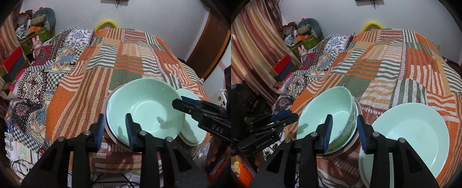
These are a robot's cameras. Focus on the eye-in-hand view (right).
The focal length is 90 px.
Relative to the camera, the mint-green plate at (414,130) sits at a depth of 12.4 cm.
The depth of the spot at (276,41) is 100.9 cm.
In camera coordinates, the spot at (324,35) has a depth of 138.0 cm.
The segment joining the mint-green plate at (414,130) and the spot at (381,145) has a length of 12.7 cm.
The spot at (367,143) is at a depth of 6.9 cm.
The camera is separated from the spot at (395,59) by 29.2 cm.
